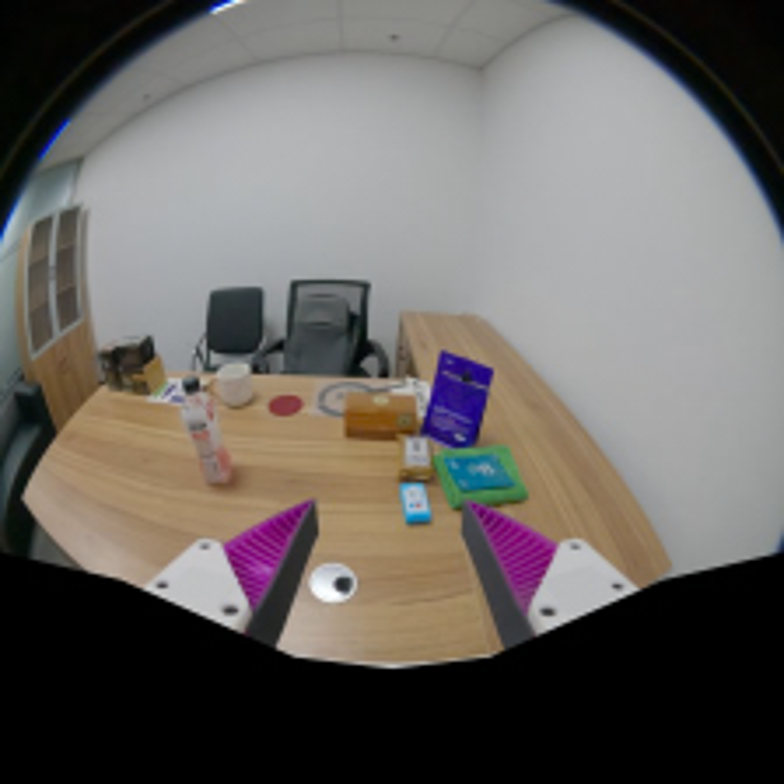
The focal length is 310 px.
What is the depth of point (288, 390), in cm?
80.5
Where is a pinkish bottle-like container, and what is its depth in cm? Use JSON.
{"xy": [215, 456], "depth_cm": 45.7}
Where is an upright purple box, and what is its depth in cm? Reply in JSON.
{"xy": [460, 397], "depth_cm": 61.6}
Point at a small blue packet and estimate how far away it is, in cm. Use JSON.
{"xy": [414, 502], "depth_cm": 48.5}
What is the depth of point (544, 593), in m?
0.069
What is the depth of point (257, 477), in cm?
52.2
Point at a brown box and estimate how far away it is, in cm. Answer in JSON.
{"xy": [376, 414], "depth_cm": 62.5}
